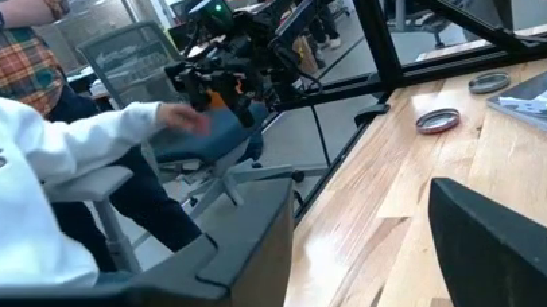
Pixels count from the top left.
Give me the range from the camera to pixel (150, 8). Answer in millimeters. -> That's 4790 mm.
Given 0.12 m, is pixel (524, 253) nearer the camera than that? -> Yes
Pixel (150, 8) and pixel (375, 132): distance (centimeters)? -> Looks like 465.4 cm.
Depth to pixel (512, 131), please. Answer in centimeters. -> It's 48.5 cm away.
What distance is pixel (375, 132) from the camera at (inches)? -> 25.5 in or so.
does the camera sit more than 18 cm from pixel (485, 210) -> No
